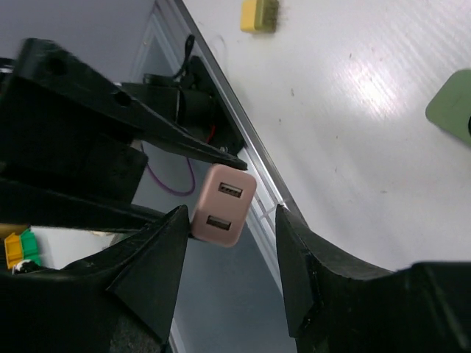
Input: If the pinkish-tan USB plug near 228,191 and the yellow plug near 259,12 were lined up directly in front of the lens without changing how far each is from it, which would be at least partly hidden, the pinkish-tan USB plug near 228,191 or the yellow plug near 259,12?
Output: the yellow plug
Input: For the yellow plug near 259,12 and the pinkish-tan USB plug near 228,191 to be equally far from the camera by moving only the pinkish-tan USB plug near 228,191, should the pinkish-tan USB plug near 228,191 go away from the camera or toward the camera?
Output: away from the camera
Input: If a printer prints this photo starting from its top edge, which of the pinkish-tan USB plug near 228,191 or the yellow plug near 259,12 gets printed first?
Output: the yellow plug
